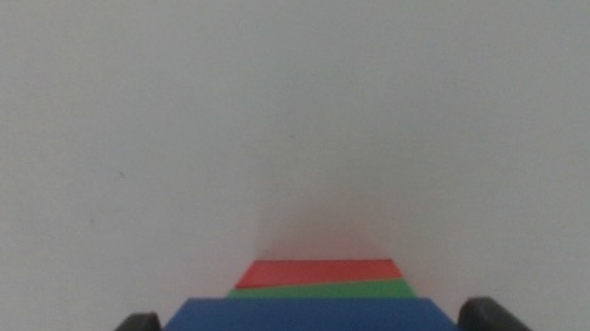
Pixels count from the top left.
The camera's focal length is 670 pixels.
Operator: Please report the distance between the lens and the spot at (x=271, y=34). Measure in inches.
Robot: 9.6
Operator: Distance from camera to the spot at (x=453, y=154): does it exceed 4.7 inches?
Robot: Yes
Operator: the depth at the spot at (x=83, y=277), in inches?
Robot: 9.6
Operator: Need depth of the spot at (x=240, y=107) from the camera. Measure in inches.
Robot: 9.5
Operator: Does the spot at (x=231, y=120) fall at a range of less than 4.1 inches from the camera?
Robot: No
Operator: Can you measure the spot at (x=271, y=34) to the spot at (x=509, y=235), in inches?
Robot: 4.5
